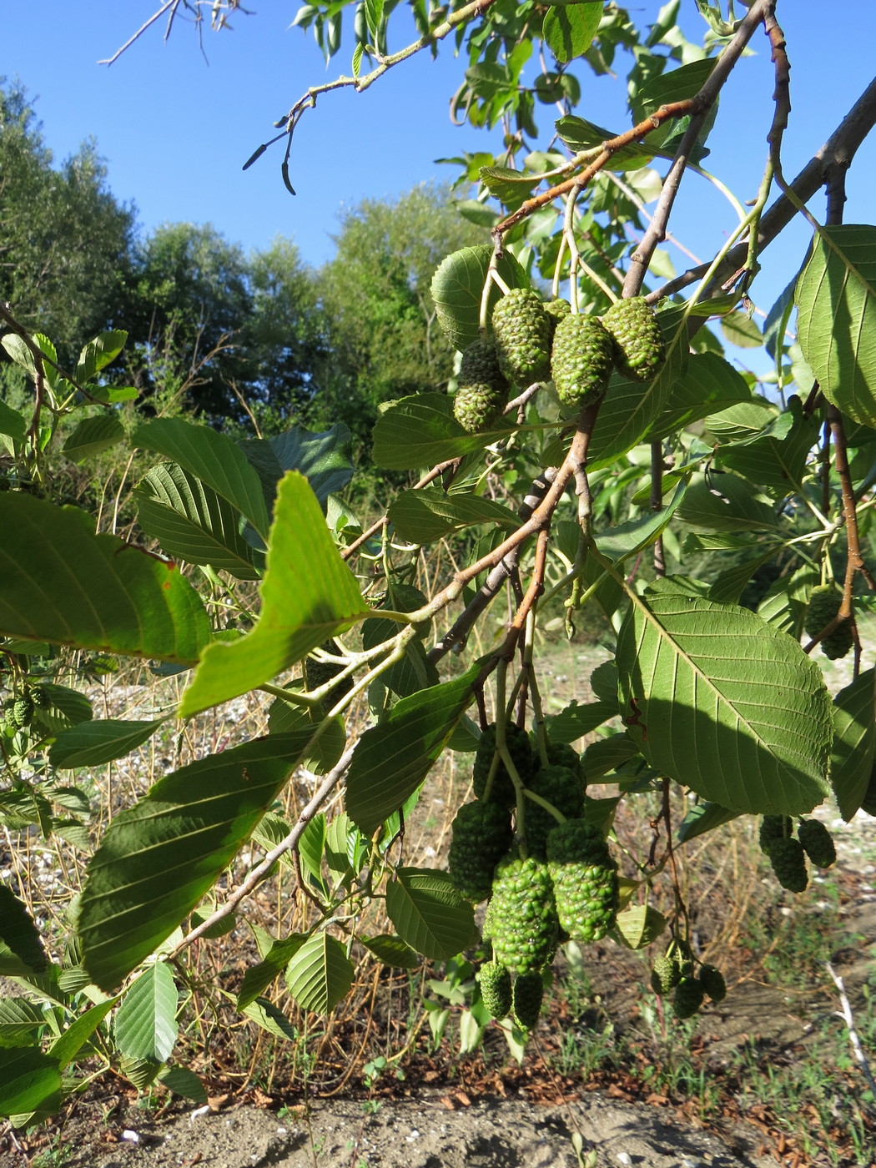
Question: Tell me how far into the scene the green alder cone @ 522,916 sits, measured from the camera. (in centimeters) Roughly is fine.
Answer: 19

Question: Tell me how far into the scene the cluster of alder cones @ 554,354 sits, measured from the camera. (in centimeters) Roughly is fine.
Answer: 21

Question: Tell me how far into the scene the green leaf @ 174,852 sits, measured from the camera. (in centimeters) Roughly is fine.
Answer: 16

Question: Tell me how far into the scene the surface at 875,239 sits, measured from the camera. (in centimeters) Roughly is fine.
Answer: 26

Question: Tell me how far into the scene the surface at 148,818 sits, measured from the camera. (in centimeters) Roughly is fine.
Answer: 16

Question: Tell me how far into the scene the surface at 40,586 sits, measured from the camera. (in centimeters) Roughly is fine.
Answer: 14

